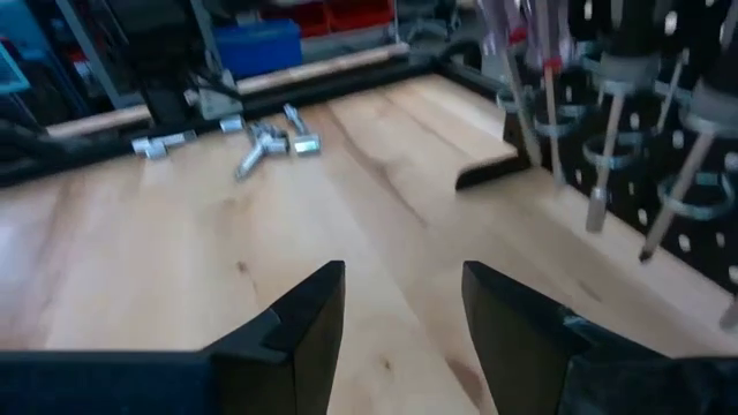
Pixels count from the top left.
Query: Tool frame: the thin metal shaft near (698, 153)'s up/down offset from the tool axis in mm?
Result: up by 24mm
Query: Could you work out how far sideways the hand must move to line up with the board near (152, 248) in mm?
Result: left by 190mm
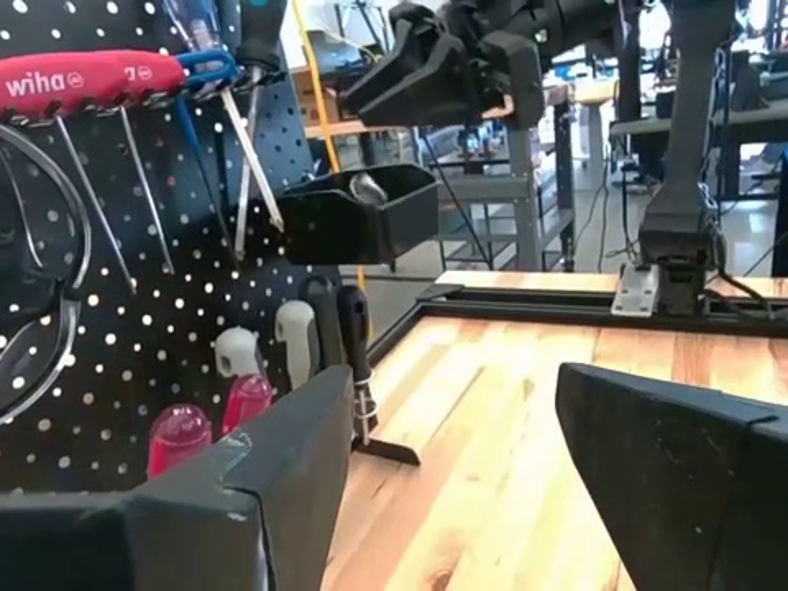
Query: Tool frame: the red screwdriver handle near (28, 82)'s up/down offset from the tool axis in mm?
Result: up by 67mm
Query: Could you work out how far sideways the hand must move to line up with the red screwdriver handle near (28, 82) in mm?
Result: left by 190mm
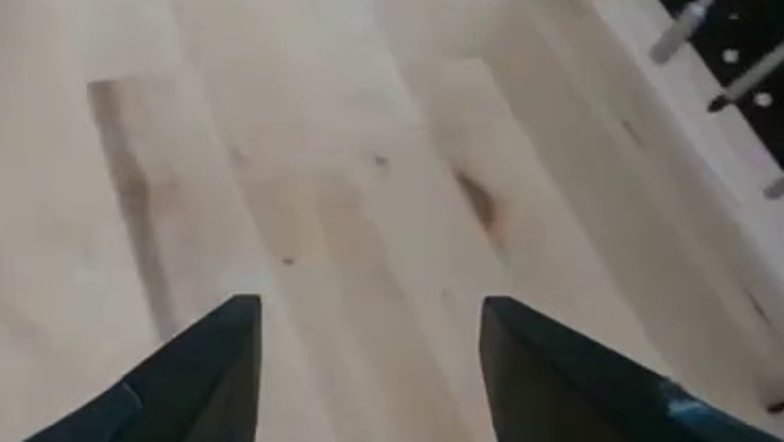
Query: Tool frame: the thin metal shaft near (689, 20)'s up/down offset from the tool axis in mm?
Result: up by 25mm
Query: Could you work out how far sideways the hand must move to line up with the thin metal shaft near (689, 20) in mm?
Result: right by 154mm
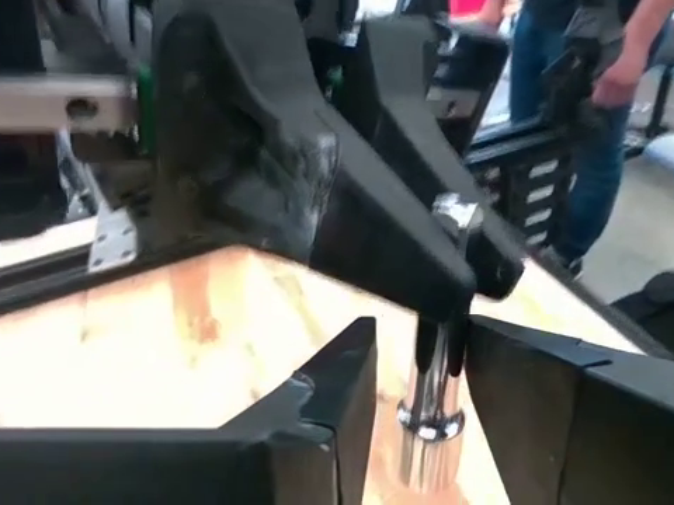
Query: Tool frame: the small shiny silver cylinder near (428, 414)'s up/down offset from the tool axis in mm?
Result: down by 15mm
